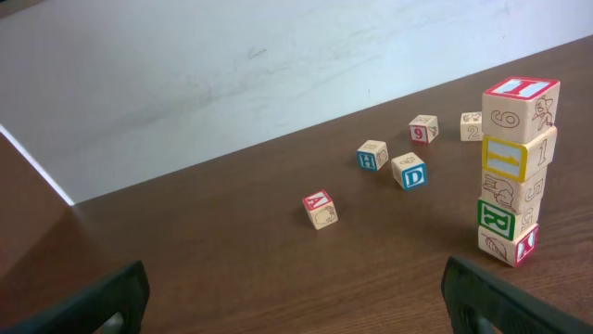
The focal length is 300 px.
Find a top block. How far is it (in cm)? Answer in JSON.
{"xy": [520, 102], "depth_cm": 17.9}
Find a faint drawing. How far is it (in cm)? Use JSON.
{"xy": [505, 120], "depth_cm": 19.1}
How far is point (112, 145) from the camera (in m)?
0.62
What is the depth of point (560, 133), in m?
0.37
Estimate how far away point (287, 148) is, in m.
0.57
